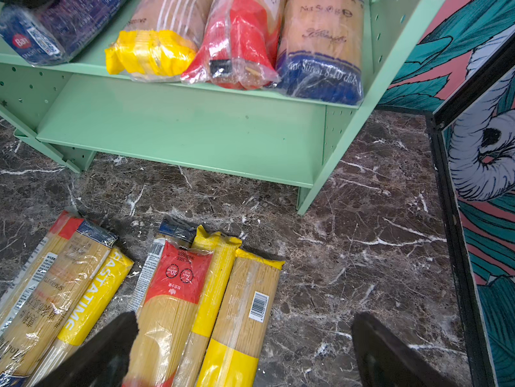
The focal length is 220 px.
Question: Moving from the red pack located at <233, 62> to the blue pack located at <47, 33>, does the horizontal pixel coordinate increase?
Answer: no

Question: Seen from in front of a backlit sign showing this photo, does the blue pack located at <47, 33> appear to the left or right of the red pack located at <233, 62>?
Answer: left

